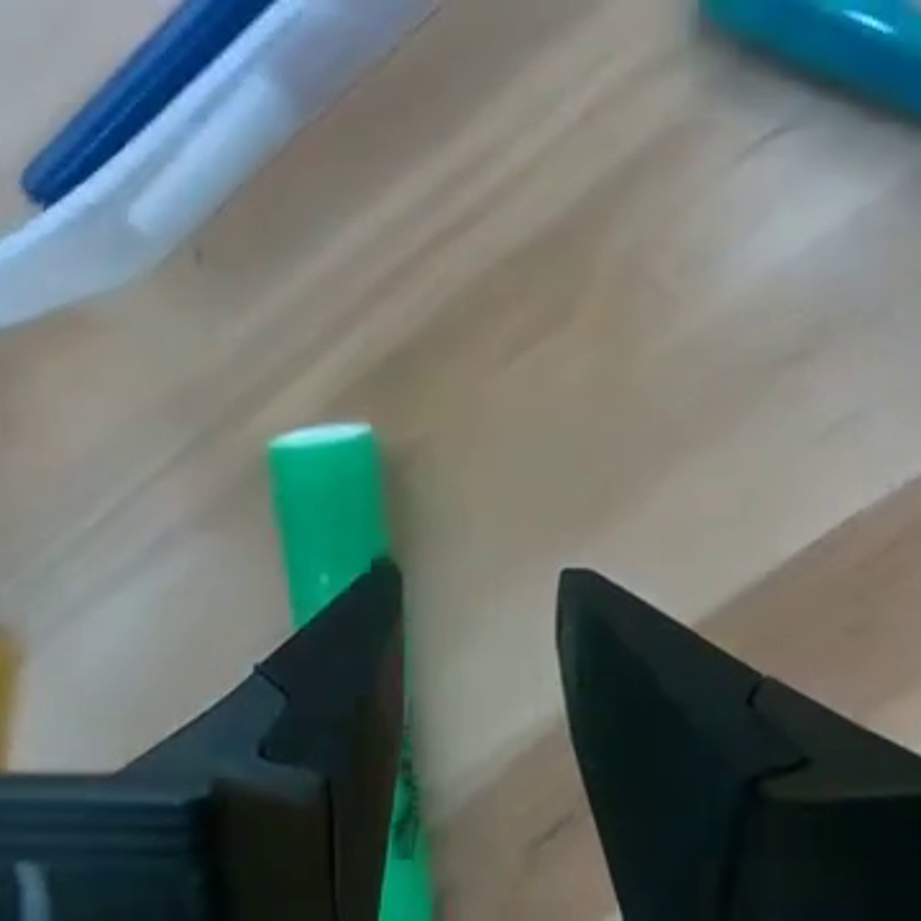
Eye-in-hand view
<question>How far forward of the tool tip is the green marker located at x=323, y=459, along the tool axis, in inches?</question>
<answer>Estimated 1.2in.</answer>
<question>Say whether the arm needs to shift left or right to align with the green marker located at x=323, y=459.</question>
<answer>The answer is left.</answer>
